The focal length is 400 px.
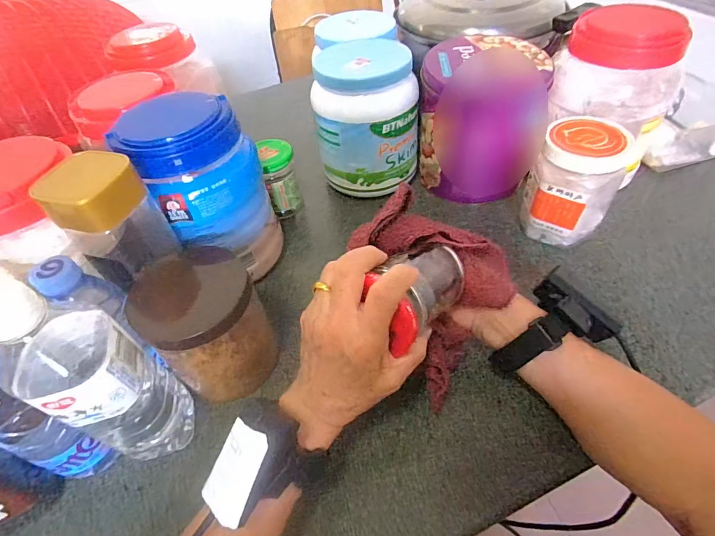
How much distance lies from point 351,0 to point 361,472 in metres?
1.188

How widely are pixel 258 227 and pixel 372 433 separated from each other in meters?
0.247

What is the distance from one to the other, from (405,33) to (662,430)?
58.5cm

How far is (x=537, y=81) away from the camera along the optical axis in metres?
0.451

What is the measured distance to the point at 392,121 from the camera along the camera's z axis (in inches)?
18.84

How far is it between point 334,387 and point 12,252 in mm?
307

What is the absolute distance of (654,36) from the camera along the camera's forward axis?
409mm

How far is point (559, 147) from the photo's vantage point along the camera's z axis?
16.08 inches

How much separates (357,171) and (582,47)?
29.4cm

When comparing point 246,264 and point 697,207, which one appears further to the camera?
point 697,207

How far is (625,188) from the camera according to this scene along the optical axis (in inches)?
21.00

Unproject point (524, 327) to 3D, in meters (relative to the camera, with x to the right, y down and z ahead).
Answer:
(0.142, 0.051, 0.337)

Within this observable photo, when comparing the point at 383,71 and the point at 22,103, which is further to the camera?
the point at 22,103

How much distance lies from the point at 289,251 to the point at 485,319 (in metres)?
0.269

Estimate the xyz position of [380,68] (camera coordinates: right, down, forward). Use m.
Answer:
(0.027, -0.237, 0.469)

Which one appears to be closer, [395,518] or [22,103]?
[395,518]

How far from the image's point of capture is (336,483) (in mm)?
334

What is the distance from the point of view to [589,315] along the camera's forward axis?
33.4 centimetres

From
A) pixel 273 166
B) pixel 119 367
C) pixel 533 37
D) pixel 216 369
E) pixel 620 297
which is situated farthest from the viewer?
pixel 533 37

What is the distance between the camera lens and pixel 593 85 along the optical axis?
0.453 metres

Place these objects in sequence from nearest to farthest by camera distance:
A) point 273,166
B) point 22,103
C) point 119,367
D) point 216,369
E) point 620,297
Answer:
point 119,367 < point 216,369 < point 620,297 < point 273,166 < point 22,103

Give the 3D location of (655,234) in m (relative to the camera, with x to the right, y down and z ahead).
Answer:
(0.358, -0.040, 0.477)

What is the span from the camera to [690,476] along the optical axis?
272 mm
